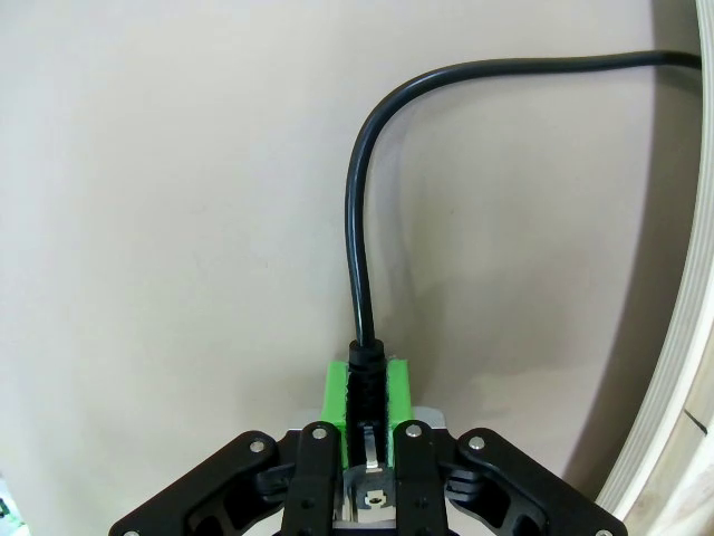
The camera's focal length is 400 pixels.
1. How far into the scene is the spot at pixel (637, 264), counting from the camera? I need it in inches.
5.6 inches.
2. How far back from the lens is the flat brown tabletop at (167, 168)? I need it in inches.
5.9 inches.
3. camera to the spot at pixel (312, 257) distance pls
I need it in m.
0.154 meters.
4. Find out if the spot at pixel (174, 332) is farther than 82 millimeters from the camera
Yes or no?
Yes.
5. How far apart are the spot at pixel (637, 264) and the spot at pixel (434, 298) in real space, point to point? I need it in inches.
3.5 inches.
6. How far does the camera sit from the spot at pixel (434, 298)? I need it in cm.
15.3 centimeters.
